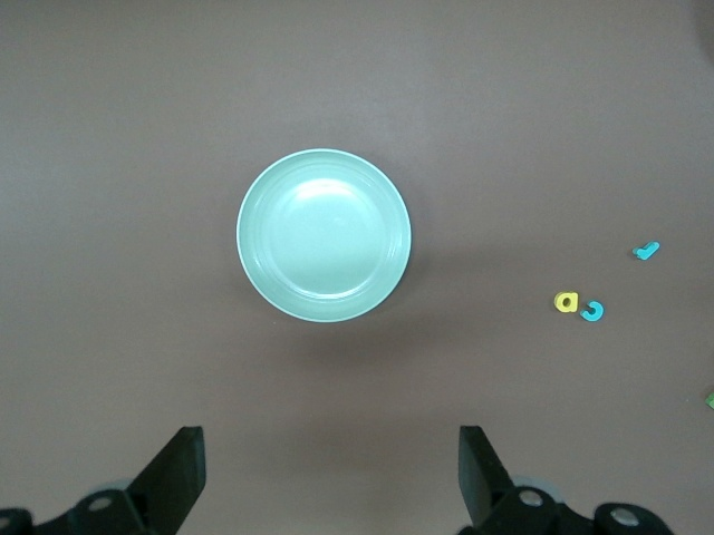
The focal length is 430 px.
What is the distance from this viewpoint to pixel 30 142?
50.1 centimetres

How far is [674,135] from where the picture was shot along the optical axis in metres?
0.483

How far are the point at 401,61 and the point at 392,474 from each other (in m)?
0.511

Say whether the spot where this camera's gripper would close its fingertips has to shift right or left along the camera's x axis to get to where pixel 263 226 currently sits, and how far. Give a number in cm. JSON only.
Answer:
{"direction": "left", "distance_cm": 10.2}

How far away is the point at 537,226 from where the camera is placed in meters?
0.507

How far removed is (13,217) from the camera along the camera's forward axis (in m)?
0.518

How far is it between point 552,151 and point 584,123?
45mm

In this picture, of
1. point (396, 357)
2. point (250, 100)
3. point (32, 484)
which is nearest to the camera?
point (250, 100)

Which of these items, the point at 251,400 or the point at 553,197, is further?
the point at 251,400

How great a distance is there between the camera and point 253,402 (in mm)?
557

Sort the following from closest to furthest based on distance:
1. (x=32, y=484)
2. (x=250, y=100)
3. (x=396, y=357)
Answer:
(x=250, y=100) → (x=396, y=357) → (x=32, y=484)

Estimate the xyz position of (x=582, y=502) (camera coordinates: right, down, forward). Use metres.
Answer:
(0.298, 0.308, 0.574)

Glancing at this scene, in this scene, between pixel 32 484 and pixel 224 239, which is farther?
pixel 32 484

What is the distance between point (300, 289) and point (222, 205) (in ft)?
0.443

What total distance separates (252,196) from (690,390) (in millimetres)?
588

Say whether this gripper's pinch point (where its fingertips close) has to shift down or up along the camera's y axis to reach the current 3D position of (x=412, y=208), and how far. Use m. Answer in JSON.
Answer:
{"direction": "up", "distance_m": 0.137}

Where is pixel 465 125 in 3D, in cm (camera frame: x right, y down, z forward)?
(11.9, -16.6, 48.7)

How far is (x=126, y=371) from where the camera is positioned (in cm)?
55.3

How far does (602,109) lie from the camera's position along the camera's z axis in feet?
1.575

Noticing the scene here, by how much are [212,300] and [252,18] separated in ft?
1.068

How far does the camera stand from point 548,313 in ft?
1.727

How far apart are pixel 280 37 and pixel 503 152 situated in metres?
0.280

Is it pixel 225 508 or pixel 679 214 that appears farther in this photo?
pixel 225 508

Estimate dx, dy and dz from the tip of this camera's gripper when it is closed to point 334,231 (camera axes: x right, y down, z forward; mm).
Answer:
(-21, -110, 343)

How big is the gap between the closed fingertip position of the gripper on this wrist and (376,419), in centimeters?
41.5

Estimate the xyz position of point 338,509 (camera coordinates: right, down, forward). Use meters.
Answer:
(-0.030, 0.324, 0.585)

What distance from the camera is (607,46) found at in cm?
46.7
